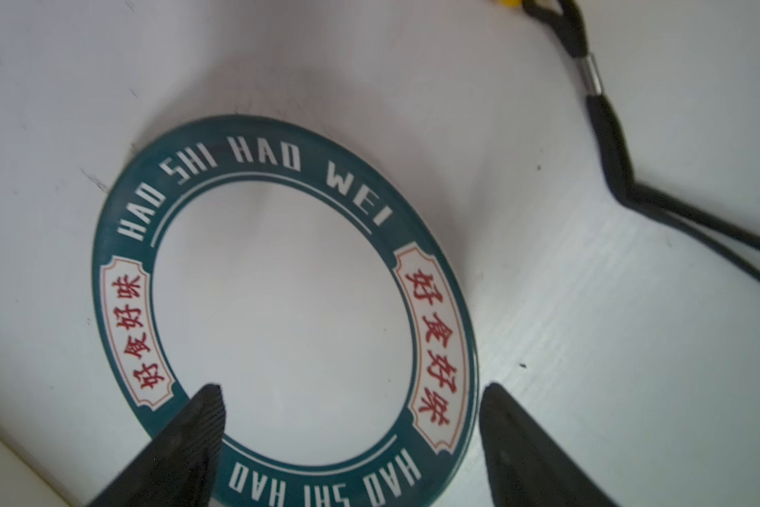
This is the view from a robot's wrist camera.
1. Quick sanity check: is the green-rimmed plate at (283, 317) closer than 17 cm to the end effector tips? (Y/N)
Y
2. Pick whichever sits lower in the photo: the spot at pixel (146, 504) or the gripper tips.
the spot at pixel (146, 504)
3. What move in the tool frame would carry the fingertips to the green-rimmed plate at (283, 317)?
left: 3.3 cm / down: 2.9 cm / forward: 6.0 cm
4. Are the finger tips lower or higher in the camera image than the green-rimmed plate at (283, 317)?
lower
